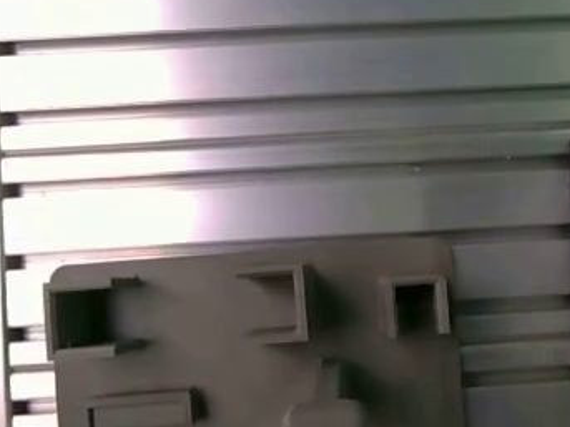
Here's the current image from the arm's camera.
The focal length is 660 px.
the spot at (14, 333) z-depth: 38.1 centimetres.
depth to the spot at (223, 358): 35.8 centimetres.
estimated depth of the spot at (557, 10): 36.6 centimetres.
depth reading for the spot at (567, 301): 35.2 centimetres.
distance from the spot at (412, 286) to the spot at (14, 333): 22.2 centimetres.
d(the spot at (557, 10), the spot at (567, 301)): 16.6 centimetres.
